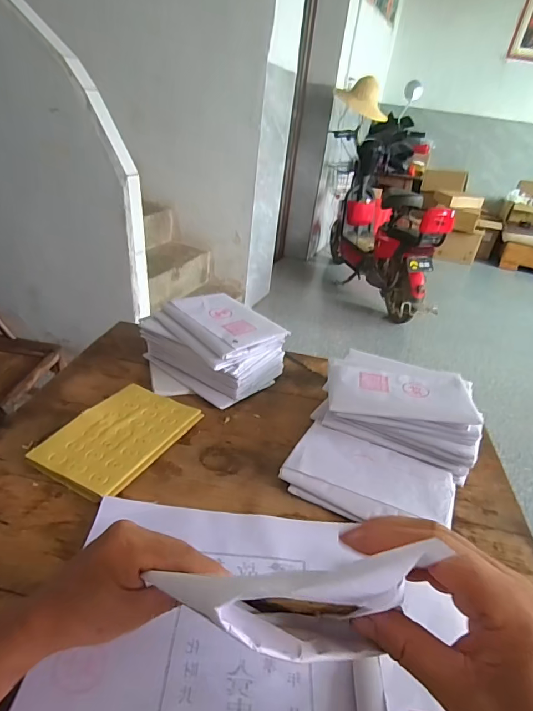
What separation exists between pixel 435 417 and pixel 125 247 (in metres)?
1.239

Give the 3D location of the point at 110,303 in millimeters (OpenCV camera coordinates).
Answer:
(-613, -196, 1642)

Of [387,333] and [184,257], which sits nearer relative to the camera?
[184,257]

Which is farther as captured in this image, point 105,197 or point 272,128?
point 272,128

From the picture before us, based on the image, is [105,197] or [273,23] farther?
[273,23]

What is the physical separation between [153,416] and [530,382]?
2.300 m

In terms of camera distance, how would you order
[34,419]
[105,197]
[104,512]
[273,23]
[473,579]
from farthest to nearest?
[273,23] → [105,197] → [34,419] → [104,512] → [473,579]

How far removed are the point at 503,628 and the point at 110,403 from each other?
1.771 feet

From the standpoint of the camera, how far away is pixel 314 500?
48.6 cm

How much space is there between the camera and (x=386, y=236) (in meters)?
2.547

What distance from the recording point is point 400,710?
29.3cm

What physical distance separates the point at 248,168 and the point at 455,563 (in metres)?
2.251

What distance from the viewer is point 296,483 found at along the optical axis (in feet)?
1.647

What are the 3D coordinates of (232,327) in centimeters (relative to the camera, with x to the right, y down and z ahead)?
(-5.4, -4.1, 64.9)

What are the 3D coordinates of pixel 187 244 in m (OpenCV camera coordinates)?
(-0.466, -0.638, 2.492)

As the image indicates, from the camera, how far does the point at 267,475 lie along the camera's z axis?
1.712 ft

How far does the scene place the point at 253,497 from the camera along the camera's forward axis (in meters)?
0.489

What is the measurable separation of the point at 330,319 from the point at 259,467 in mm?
2292

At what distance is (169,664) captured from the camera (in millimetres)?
318

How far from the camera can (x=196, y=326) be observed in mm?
652

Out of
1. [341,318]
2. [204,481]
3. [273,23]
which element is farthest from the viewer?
[341,318]

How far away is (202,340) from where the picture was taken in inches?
24.67

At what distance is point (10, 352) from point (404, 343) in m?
1.965
